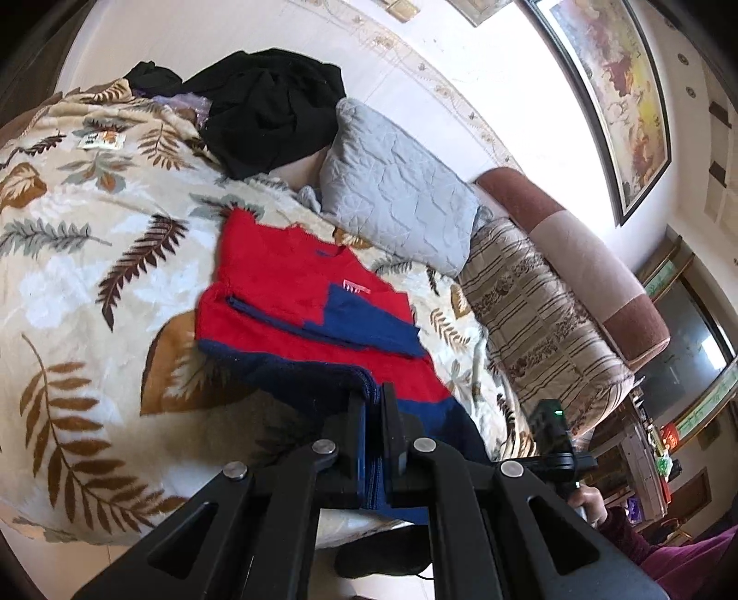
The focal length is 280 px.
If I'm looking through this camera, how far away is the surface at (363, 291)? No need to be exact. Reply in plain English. It's 0.53 metres away.
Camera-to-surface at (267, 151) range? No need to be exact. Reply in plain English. Depth: 0.54 metres.
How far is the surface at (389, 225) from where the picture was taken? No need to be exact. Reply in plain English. Around 0.68 metres.
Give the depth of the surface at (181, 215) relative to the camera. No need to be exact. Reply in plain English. That's 0.33 metres.
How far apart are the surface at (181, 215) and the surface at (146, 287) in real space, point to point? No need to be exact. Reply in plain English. They're about 0.16 metres apart.
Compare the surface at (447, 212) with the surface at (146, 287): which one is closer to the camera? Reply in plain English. The surface at (146, 287) sits closer.
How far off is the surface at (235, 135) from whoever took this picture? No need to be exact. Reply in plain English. It's 0.48 metres away.
